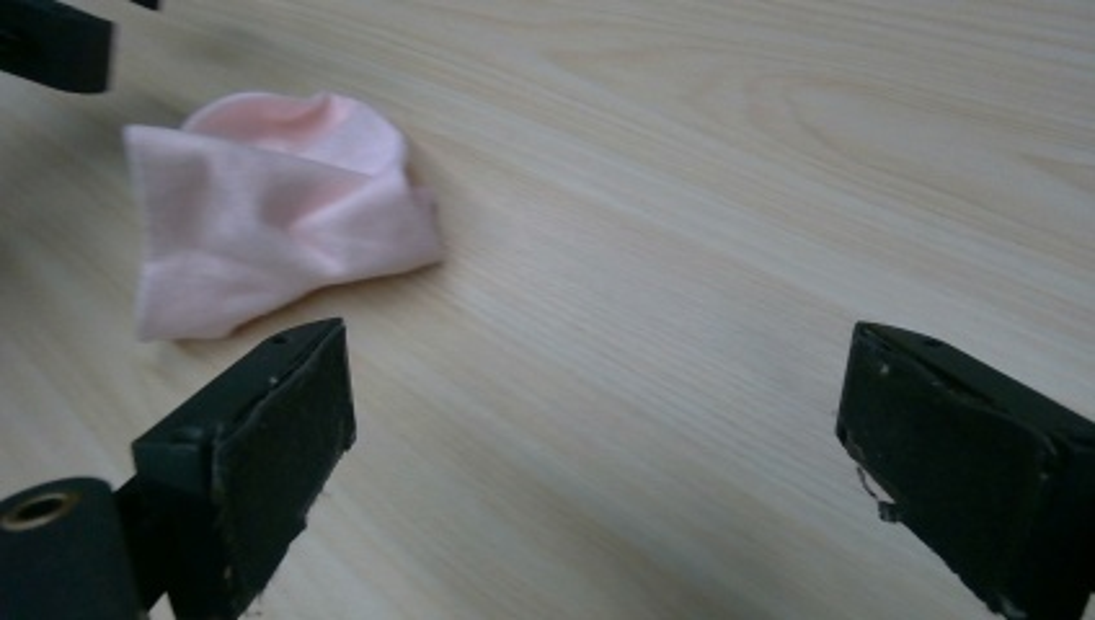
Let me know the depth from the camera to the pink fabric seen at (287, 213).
I'd say 17.0 centimetres.
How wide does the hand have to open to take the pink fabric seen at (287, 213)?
It measures about 7.8 centimetres.
